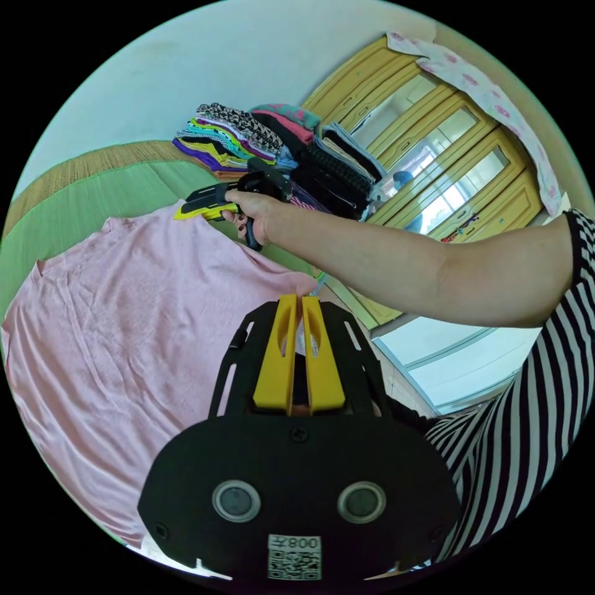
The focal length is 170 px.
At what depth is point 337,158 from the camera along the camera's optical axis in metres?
0.74

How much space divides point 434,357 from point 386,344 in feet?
2.01

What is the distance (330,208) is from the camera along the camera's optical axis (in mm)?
917

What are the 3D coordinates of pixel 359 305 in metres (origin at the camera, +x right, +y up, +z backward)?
(0.593, -0.020, -1.722)

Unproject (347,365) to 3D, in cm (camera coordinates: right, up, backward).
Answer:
(2.1, -2.8, -7.6)

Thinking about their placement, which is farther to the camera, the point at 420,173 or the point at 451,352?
the point at 451,352

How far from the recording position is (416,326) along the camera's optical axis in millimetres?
1477

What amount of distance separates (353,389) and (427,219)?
155.2cm

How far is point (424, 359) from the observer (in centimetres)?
164.4

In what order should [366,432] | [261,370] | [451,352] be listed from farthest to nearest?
[451,352]
[261,370]
[366,432]

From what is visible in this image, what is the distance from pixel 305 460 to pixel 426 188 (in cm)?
158.4

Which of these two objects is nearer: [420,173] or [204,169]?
[204,169]

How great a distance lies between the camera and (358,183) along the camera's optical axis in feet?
2.58

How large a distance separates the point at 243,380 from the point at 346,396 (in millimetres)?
43

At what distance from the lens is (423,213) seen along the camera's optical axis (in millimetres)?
1053

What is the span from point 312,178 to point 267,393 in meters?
1.09

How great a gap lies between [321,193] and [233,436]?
1.08 metres

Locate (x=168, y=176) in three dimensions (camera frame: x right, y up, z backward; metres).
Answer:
(-0.459, 0.439, -0.394)

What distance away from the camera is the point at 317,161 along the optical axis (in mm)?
787

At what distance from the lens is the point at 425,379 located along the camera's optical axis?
179.6 centimetres

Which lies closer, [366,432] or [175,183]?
[366,432]

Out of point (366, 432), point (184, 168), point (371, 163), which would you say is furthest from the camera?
point (371, 163)

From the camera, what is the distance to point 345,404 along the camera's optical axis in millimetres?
62
